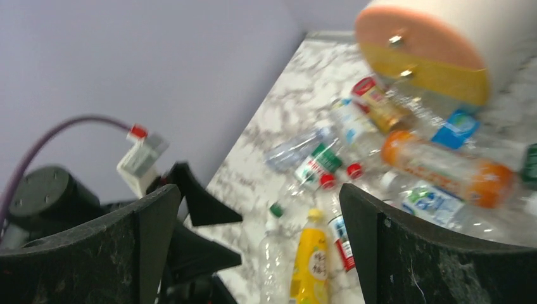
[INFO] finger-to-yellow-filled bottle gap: 391 millimetres.
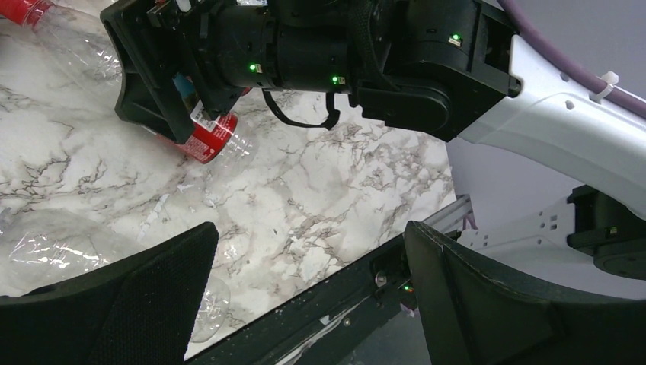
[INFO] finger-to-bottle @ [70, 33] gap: 313 millimetres.
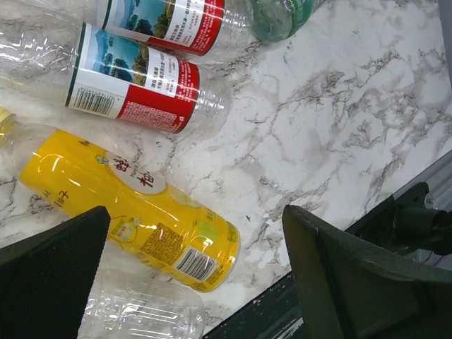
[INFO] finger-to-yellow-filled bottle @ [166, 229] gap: 88 millimetres.
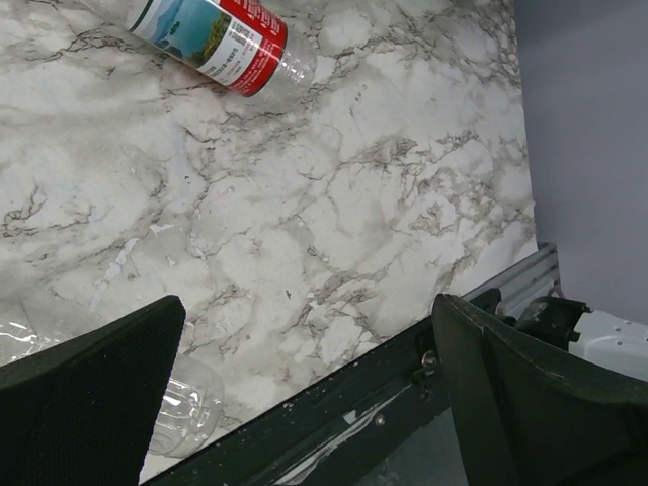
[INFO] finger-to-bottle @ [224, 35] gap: 221 millimetres.
